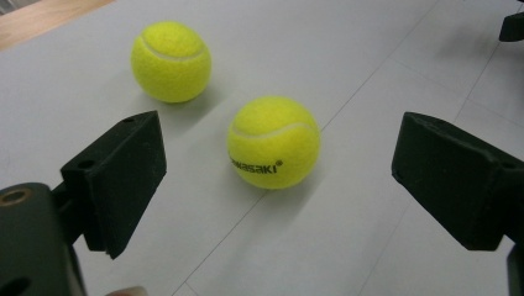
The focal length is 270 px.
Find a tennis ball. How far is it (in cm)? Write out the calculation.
Location: (169, 52)
Edges: (171, 21), (171, 101)
Apparent size = 101 - 21 = 80 px
Physical size ≈ 6.2 cm
Depth = focal length * physical size / apparent size = 270 * 6.2 / 80 = 20.9 cm
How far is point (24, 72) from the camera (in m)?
0.26
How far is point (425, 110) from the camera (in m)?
0.27
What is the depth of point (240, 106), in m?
0.25
